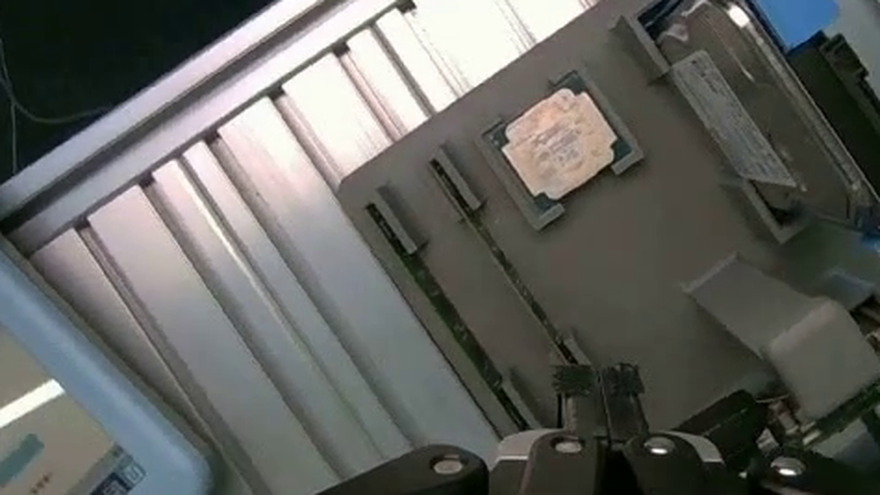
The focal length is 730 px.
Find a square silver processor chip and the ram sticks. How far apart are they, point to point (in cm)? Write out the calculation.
Square silver processor chip: at (556, 147), depth: about 35.0 cm
Ram sticks: at (497, 267), depth: about 36.1 cm
Difference across the image: about 6.6 cm
Depth difference = 36.1 - 35.0 = 1.1 cm
Total distance = sqrt(difference across the image^2 + depth difference^2) = sqrt(6.6^2 + 1.1^2) = 6.7 cm
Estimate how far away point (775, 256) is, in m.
0.364
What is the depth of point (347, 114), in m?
0.371
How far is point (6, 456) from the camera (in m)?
0.336
